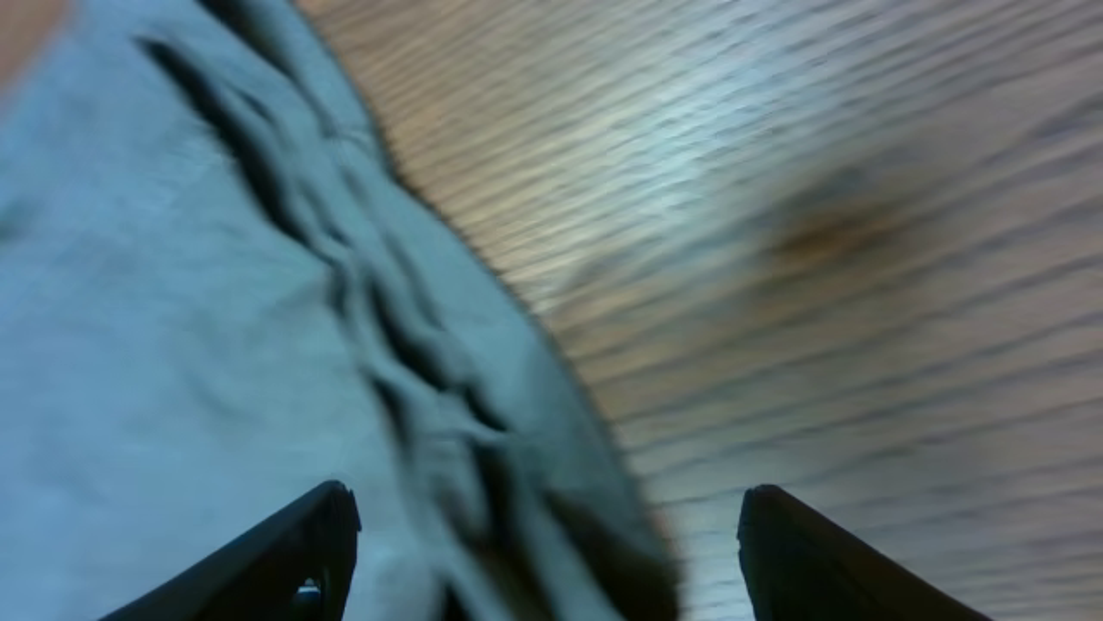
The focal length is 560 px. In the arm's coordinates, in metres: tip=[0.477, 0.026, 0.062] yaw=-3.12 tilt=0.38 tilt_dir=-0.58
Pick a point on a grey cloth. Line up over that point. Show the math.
Grey cloth: at (266, 338)
Where the gripper would land: (625, 381)
Gap right in the image ~ -0.134 m
Gap up in the image ~ 0.000 m
Image right, in the arm's axes = (cos(yaw), sin(yaw)) = (cos(-3.12), sin(-3.12)) = (-1.000, -0.022)
Image up, in the arm's axes = (-sin(yaw), cos(yaw)) = (0.022, -1.000)
Move = gap right * image right + gap up * image up = -0.134 * (-1.000, -0.022) + 0.000 * (0.022, -1.000) = (0.134, 0.003) m
New position = tip + move = (0.477, 0.026) + (0.134, 0.003) = (0.611, 0.029) m
Length of the move = sqrt(0.134**2 + 0.003**2) = 0.134 m
Lined up before the move (within 0.02 m)? 0.134 >= 0.02, so no
